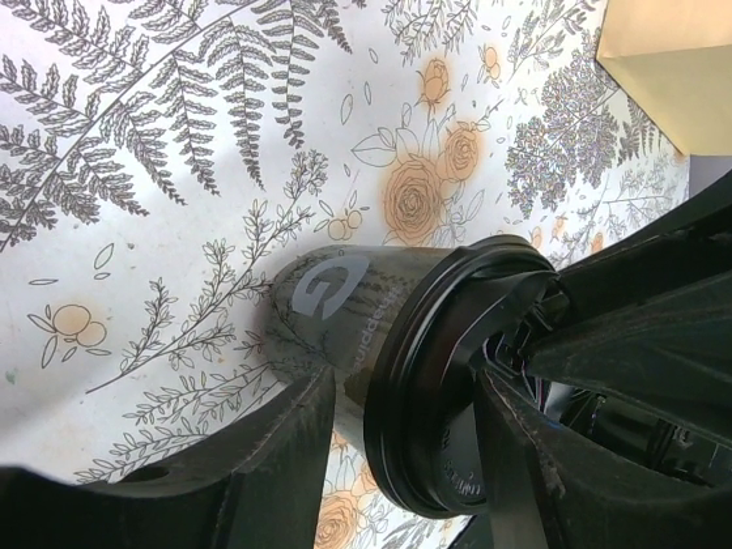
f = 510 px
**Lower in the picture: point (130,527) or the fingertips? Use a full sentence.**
Point (130,527) is lower in the picture.

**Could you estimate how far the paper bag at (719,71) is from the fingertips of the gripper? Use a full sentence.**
The paper bag at (719,71) sits 31.3 centimeters from the gripper's fingertips.

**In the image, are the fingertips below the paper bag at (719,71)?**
Yes.

